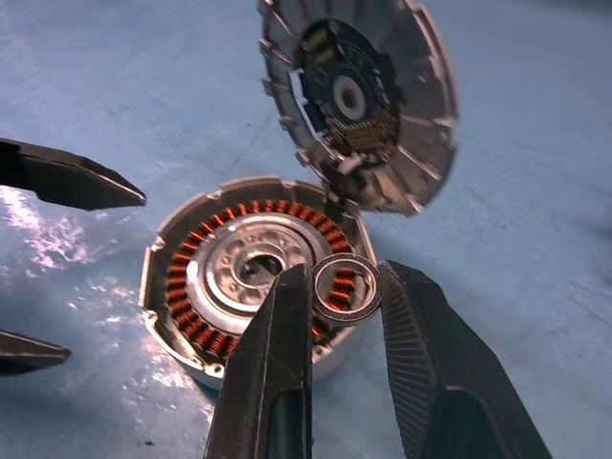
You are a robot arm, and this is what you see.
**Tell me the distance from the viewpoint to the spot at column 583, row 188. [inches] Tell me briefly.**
Estimated at 8.3 inches.

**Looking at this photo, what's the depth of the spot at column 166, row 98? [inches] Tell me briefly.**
It's roughly 11.5 inches from the lens.

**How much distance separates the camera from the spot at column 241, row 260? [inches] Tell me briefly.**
About 6.5 inches.

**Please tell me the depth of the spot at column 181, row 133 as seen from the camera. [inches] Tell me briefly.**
Roughly 10.4 inches from the viewpoint.

